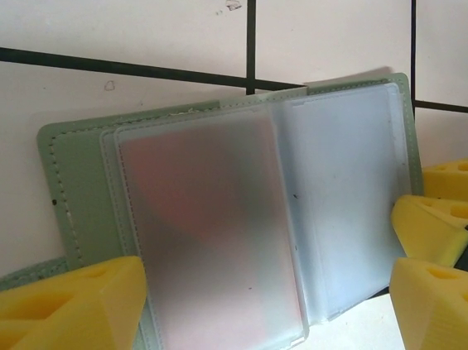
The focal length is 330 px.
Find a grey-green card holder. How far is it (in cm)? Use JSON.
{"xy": [248, 208], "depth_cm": 12.4}
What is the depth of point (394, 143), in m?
0.16
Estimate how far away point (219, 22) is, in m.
0.12
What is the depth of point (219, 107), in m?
0.12
